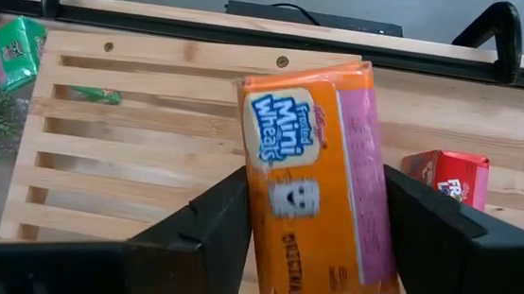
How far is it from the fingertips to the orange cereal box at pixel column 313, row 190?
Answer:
The distance from the fingertips to the orange cereal box at pixel column 313, row 190 is 24 millimeters.
